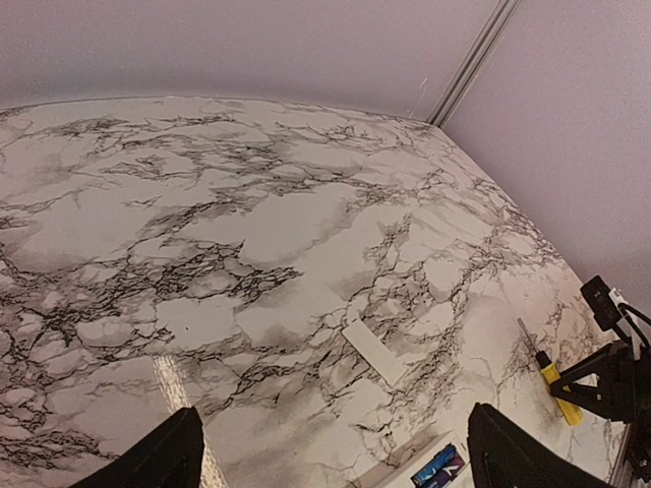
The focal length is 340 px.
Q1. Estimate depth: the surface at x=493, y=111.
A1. 68.5 centimeters

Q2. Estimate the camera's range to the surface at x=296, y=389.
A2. 22.0 centimeters

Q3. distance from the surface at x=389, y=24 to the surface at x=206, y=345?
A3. 59.7 centimeters

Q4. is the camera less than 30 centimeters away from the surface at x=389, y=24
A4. No

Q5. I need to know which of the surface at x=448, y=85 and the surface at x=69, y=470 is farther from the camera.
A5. The surface at x=448, y=85

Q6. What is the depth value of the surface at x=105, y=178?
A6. 27.2 centimeters

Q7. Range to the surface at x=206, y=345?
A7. 21.6 centimeters

